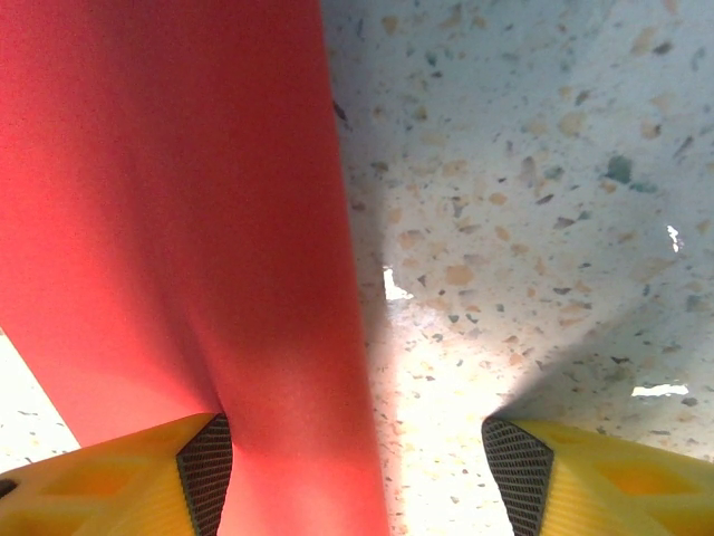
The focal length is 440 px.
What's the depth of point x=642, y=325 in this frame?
~7.1 centimetres

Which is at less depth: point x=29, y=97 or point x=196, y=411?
Point x=29, y=97

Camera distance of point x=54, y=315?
~9.4 centimetres

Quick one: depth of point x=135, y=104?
~6.4 centimetres

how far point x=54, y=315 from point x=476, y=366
~9.0 centimetres

